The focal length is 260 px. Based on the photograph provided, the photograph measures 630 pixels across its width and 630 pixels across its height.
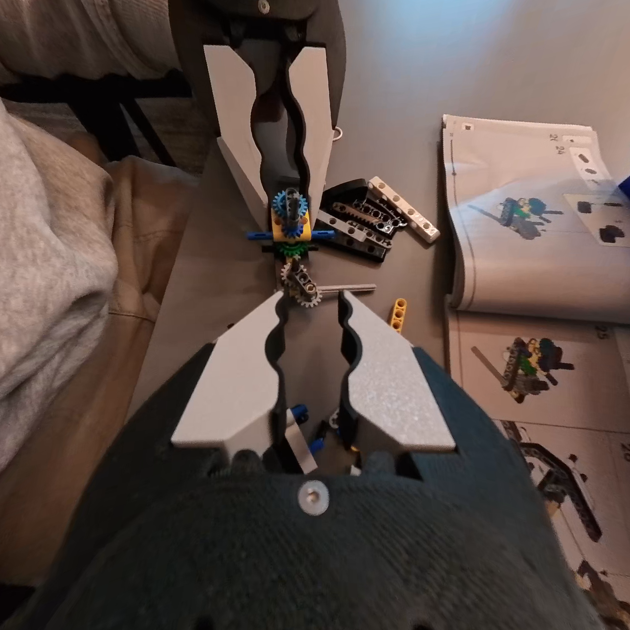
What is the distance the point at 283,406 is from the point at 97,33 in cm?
33.2

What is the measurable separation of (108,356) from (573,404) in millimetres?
325

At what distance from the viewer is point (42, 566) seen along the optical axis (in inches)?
7.70

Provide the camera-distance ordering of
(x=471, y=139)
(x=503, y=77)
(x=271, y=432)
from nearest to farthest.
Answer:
(x=271, y=432) < (x=471, y=139) < (x=503, y=77)

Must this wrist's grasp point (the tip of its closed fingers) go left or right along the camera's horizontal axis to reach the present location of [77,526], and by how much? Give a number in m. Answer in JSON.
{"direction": "left", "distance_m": 0.044}

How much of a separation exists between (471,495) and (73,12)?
373 millimetres

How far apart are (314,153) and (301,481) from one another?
180 mm

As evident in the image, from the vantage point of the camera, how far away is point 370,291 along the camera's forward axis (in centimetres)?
18.9

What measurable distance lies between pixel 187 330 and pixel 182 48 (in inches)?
6.13

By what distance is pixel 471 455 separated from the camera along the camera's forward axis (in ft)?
0.200

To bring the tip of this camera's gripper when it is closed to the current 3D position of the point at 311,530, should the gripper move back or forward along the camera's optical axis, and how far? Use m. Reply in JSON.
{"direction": "back", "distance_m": 0.107}

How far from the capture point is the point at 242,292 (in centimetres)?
19.1

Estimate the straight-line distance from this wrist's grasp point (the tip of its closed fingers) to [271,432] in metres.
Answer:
0.094

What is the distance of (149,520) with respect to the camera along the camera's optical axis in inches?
1.83

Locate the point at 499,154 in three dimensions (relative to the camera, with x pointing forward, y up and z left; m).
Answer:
(0.217, 0.132, -0.151)

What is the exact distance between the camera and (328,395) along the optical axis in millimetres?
168

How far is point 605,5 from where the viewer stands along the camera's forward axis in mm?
278

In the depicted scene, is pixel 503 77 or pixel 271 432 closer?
pixel 271 432

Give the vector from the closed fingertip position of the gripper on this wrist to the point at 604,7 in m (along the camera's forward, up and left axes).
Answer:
(0.125, 0.309, -0.305)

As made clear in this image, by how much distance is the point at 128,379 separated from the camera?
0.212m

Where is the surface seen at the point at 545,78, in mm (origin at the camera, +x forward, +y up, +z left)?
(249, 223, -217)

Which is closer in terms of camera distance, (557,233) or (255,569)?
(255,569)

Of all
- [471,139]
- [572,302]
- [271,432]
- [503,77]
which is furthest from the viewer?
[503,77]

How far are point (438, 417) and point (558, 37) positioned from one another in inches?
16.55

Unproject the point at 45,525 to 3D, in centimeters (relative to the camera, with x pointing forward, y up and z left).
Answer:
(18.8, -15.0, 19.1)

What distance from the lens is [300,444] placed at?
14.3cm

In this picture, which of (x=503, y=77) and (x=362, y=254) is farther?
(x=503, y=77)
